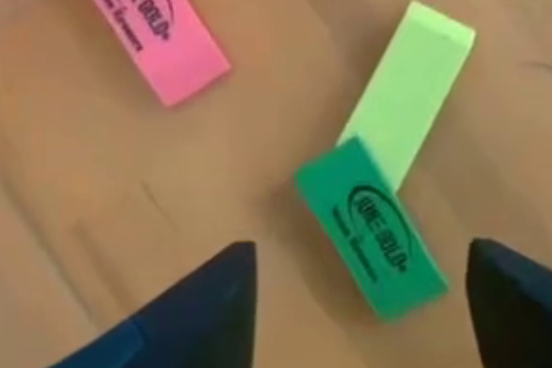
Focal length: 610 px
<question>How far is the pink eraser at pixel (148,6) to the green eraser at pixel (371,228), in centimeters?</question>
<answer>8.2 cm</answer>
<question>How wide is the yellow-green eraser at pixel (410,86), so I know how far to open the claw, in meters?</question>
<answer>0.020 m</answer>
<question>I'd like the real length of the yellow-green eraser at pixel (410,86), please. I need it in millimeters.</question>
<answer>42 mm</answer>
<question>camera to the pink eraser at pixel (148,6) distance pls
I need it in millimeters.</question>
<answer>160 mm</answer>
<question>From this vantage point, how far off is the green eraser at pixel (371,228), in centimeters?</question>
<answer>15.3 cm</answer>
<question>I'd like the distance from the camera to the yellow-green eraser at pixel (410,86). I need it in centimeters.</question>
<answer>15.9 cm</answer>
